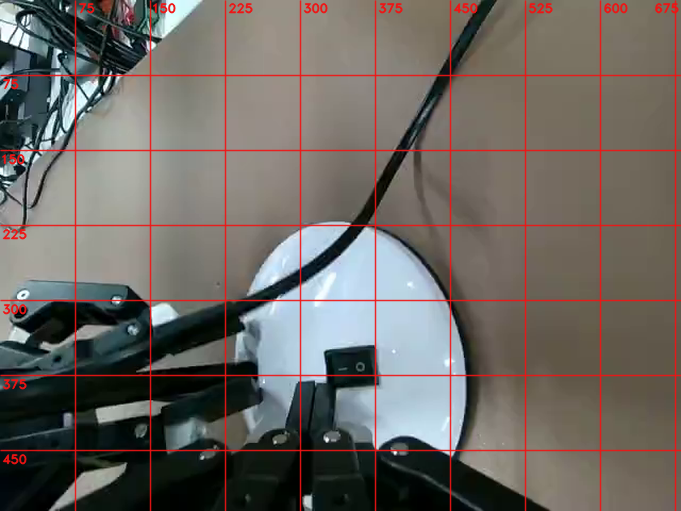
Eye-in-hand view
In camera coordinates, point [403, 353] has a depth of 167 mm.
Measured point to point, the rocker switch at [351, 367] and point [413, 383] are 28 mm apart.
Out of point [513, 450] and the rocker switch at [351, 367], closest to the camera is point [513, 450].
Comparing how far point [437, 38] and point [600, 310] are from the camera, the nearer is point [600, 310].
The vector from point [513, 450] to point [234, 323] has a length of 126 mm.
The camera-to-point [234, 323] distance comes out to 192 mm.
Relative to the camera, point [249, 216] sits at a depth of 261 mm.
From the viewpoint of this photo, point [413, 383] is 163 mm away.
